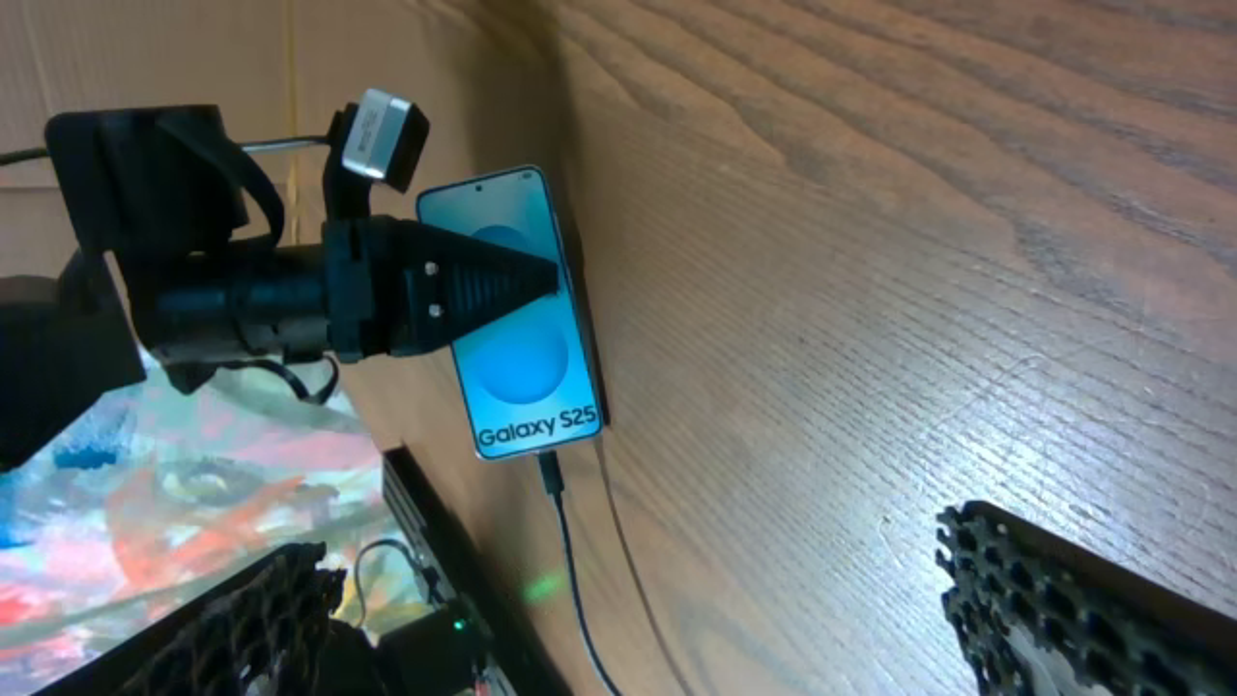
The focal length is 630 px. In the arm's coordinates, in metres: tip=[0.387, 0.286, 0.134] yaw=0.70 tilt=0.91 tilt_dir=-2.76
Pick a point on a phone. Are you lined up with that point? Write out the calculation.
Phone: pixel (522, 358)
Spot straight below the gripper: (990, 411)
Offset right in the image: about -0.212 m
Offset up in the image: about -0.015 m, after correcting for the viewing angle (in raw pixels, the point is above the landing spot)
Image right, in the arm's axes = (cos(yaw), sin(yaw)) = (cos(0.70), sin(0.70)) = (0.765, 0.644)
Image up, in the arm's axes = (-sin(yaw), cos(yaw)) = (-0.644, 0.765)
Move = offset right * image right + offset up * image up = -0.212 * (0.765, 0.644) + (-0.015) * (-0.644, 0.765) = (-0.153, -0.148) m
Goal = tip + move = (0.387, 0.286) + (-0.153, -0.148) = (0.234, 0.138) m
Length of the move = sqrt((-0.153)^2 + (-0.148)^2) = 0.213 m
Lined up (within 0.02 m)? 0.213 >= 0.02, so no
